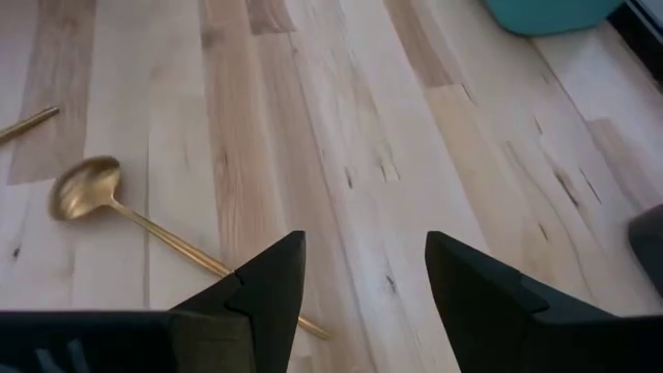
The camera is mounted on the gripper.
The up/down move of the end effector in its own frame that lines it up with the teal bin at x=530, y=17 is 9.3cm up.
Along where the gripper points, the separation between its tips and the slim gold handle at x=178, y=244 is 9.1cm.
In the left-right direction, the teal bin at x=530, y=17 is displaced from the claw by 16.2cm right.
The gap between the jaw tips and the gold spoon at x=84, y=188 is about 20.2cm.
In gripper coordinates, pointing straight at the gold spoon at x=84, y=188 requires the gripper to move down.
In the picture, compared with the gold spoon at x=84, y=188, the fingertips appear lower.
